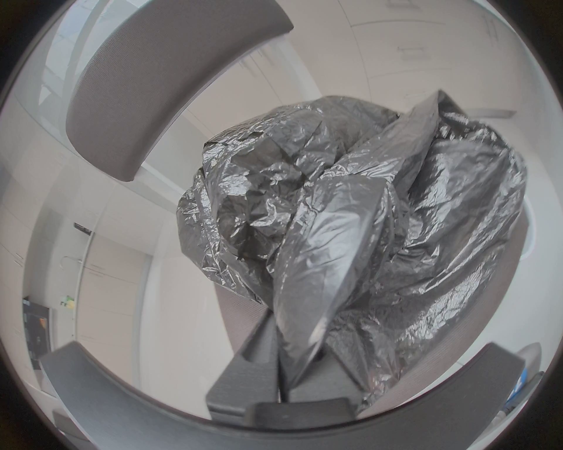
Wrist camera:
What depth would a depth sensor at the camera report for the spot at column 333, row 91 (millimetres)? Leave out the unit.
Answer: 482
